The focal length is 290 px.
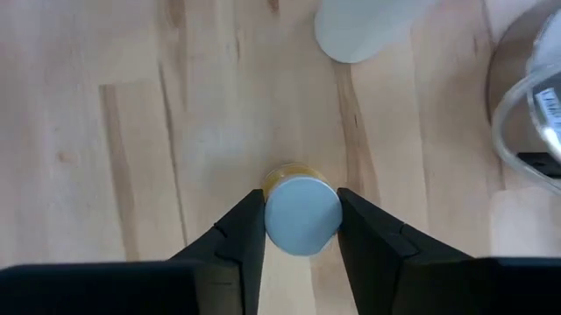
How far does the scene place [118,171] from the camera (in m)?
0.200

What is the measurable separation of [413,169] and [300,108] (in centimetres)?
9.1

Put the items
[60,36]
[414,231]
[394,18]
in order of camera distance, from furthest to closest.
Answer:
[60,36]
[394,18]
[414,231]

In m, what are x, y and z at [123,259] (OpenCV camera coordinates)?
(-0.112, 0.074, 0.203)

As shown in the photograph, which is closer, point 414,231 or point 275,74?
point 414,231

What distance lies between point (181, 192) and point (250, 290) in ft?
0.459

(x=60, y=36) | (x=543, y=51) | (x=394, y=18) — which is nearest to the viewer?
(x=394, y=18)

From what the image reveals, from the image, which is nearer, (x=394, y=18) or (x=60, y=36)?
(x=394, y=18)

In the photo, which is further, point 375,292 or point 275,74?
point 275,74

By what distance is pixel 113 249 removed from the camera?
20.3cm

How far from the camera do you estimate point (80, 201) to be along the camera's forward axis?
0.201 m

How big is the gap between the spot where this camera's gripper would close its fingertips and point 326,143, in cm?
9.7

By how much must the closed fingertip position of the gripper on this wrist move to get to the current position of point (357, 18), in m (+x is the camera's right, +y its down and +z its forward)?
(0.027, -0.084, 0.027)

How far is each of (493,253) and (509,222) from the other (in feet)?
0.081

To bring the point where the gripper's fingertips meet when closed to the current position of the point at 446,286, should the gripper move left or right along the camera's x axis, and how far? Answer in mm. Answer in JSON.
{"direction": "right", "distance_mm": 17}

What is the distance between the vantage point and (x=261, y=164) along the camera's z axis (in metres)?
0.200

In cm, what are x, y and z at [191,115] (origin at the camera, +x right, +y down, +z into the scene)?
(-6.1, -2.8, 19.8)

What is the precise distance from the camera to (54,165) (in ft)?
0.655

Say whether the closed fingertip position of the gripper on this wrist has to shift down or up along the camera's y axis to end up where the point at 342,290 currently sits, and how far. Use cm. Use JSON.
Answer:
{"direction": "down", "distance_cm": 7.9}

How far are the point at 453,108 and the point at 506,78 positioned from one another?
0.033m

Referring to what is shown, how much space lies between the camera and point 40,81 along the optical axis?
0.645 ft

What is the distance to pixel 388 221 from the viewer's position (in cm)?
7.7

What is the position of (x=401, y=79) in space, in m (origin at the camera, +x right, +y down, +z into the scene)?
(0.085, -0.053, 0.198)

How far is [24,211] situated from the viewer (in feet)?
0.660

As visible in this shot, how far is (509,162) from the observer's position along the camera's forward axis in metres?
0.194

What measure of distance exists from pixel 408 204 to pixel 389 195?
1.5 cm

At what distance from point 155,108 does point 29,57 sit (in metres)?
0.094
